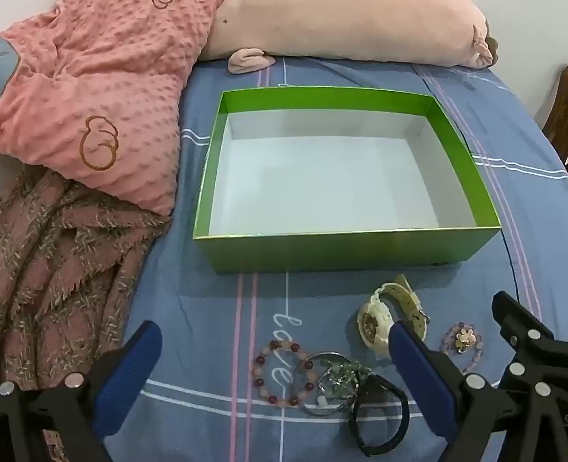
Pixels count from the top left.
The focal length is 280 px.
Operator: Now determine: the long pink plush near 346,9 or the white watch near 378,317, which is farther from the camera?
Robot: The long pink plush
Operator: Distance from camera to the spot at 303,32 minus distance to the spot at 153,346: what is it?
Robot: Roughly 0.304 m
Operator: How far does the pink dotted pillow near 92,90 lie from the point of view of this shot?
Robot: Roughly 0.225 m
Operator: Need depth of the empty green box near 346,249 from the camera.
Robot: Roughly 0.225 m
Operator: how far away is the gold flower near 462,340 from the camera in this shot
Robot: Roughly 0.215 m
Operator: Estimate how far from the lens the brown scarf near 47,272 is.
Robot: Roughly 0.186 m
